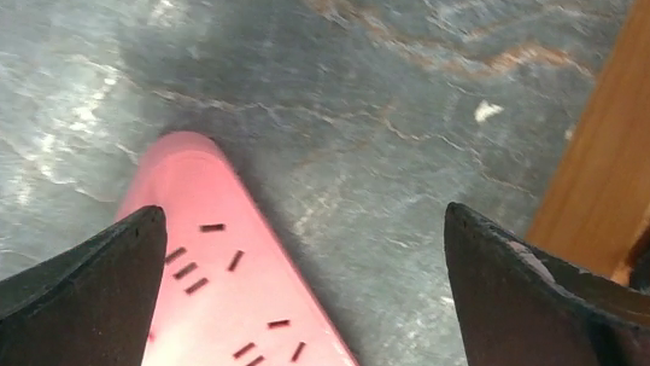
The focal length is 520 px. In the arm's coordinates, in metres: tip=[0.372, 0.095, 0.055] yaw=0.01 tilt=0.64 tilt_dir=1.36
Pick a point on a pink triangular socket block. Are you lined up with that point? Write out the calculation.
Pink triangular socket block: at (255, 356)
Spot straight below the gripper: (284, 172)
Gap right in the picture ≈ -0.015 m
Gap up in the picture ≈ -0.053 m
Picture right, in the arm's axes = (cos(yaw), sin(yaw)) = (cos(0.01), sin(0.01)) = (1.000, 0.010)
Picture up, in the arm's axes = (-sin(yaw), cos(yaw)) = (-0.010, 1.000)
Move = gap right × picture right + gap up × picture up = -0.015 × (1.000, 0.010) + (-0.053) × (-0.010, 1.000) = (-0.014, -0.053) m
Target = tip + move = (0.372, 0.095) + (-0.014, -0.053) = (0.358, 0.042) m
Distance to move = √((-0.014)² + (-0.053)²) = 0.055 m
Lined up (within 0.02 m)? 0.055 ≥ 0.02, so no
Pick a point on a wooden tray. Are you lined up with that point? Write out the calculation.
Wooden tray: at (646, 103)
Spot straight below the gripper: (284, 172)
Gap right in the picture ≈ 0.121 m
Gap up in the picture ≈ 0.026 m
Picture right, in the arm's axes = (cos(yaw), sin(yaw)) = (cos(0.01), sin(0.01)) = (1.000, 0.010)
Picture up, in the arm's axes = (-sin(yaw), cos(yaw)) = (-0.010, 1.000)
Move = gap right × picture right + gap up × picture up = 0.121 × (1.000, 0.010) + 0.026 × (-0.010, 1.000) = (0.121, 0.027) m
Target = tip + move = (0.372, 0.095) + (0.121, 0.027) = (0.493, 0.122) m
Distance to move = √(0.121² + 0.027²) = 0.124 m
Lined up (within 0.02 m)? 0.124 ≥ 0.02, so no
